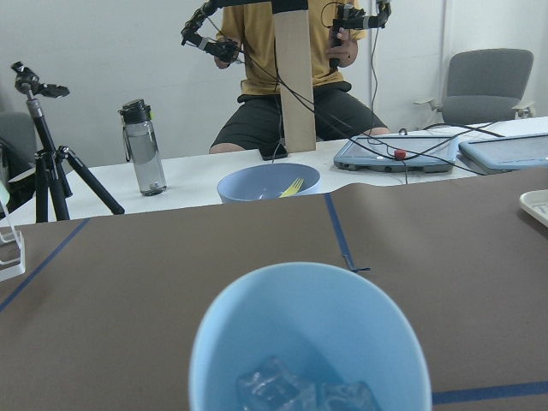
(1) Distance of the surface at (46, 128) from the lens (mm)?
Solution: 774 millimeters
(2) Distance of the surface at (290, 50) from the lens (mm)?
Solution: 1121 millimeters
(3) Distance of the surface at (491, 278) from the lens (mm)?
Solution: 401 millimeters
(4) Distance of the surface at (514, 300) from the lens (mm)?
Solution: 368 millimeters
